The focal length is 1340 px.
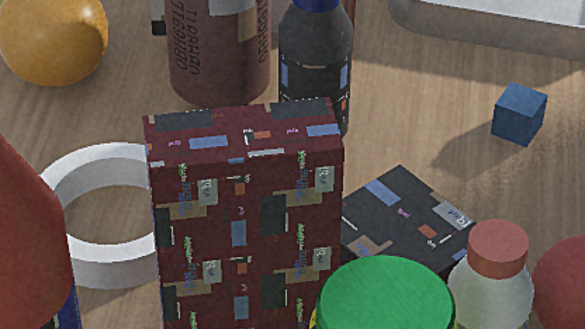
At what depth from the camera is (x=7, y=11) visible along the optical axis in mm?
894

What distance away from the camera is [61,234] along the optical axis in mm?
572

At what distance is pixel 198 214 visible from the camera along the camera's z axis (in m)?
0.639

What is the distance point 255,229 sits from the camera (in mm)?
653

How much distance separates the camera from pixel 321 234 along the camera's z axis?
26.10 inches

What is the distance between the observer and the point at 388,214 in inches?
31.67

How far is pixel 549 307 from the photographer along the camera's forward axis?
740 millimetres

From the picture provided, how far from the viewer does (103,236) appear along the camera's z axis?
82.8cm
